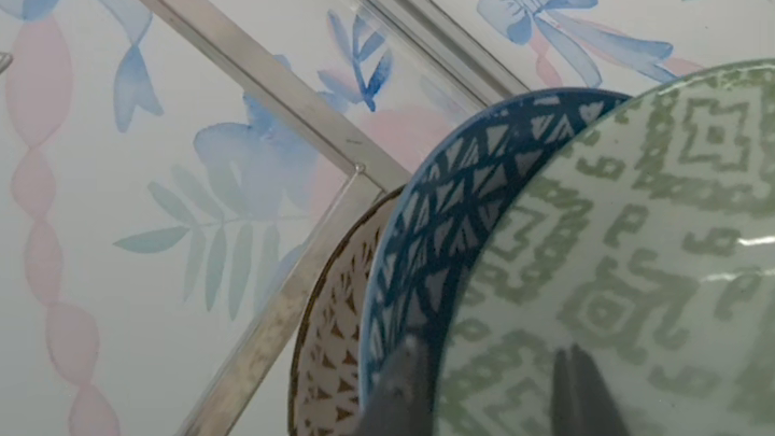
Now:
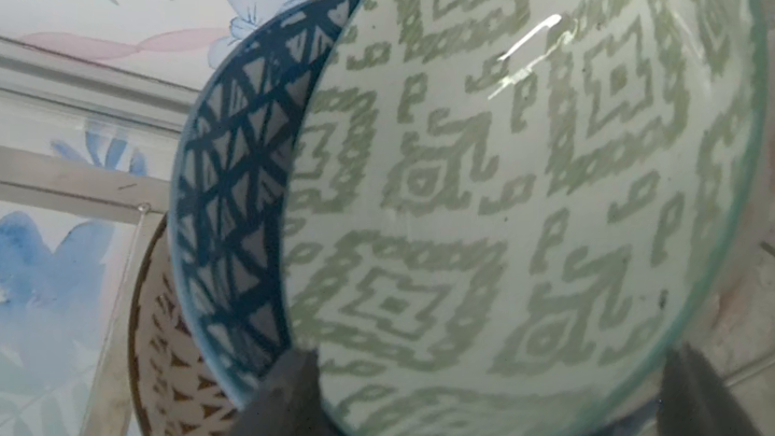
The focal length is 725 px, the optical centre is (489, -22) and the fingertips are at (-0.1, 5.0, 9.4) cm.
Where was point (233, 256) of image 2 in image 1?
[413, 291]
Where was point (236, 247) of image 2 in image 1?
[419, 282]
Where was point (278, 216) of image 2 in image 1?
[463, 272]
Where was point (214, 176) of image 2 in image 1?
[426, 218]
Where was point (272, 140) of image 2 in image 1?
[485, 196]
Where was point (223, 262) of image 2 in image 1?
[404, 296]
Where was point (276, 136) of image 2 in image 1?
[489, 193]
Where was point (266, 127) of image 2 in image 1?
[484, 184]
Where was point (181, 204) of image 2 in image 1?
[392, 238]
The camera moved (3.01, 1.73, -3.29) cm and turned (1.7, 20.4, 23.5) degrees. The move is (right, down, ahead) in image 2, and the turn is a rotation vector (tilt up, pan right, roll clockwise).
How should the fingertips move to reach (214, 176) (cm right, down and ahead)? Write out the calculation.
Same point in image 1: (426, 218)
Lens distortion: small
Corrected for the turn = (426, 218) rotated by (-1.7, -20.4, -23.5) degrees = (272, 321)
Shift in y = 321 - 176 = 145 px
Pixels from centre = 321 - (-22) = 343 px
Depth = (focal length × move down - pixels from centre × move ahead) / shift = (725 × 1.73 - 343 × (-3.29)) / 145 = (1254.25 - (-1128.47)) / 145 = 2382.72 / 145 = 16.4 cm
Right of the camera ≈ -6.2 cm
Down from the camera ≈ 4.2 cm
Offset = (right, down, depth) - fingertips = (-6.2, 4.2, 16.4) - (-0.1, 5.0, 9.4) = (-6.1, -0.8, 7.0) cm
Is that point where the fingertips would close? no
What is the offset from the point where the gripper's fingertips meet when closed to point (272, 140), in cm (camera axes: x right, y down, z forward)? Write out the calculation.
Same point in image 1: (485, 196)
Lens distortion: small
Corrected for the turn = (485, 196) rotated by (-1.7, -20.4, -23.5) degrees = (322, 266)
Shift in y = 266 - 140 = 126 px
Pixels from centre = 266 - (-22) = 288 px
Depth = (focal length × move down - pixels from centre × move ahead) / shift = (725 × 1.73 - 288 × (-3.29)) / 126 = (1254.25 - (-947.52)) / 126 = 2201.77 / 126 = 17.5 cm
Right of the camera ≈ -5.2 cm
Down from the camera ≈ 3.7 cm
Offset = (right, down, depth) - fingertips = (-5.2, 3.7, 17.5) - (-0.1, 5.0, 9.4) = (-5.1, -1.3, 8.1) cm
Is that point where the fingertips would close? no
